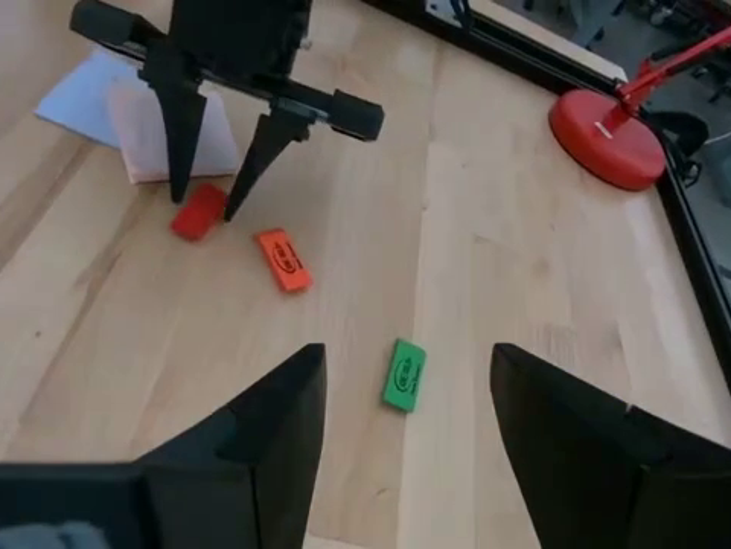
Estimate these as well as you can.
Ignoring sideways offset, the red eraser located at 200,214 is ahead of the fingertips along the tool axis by 213 millimeters.
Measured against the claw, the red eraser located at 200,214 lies left.
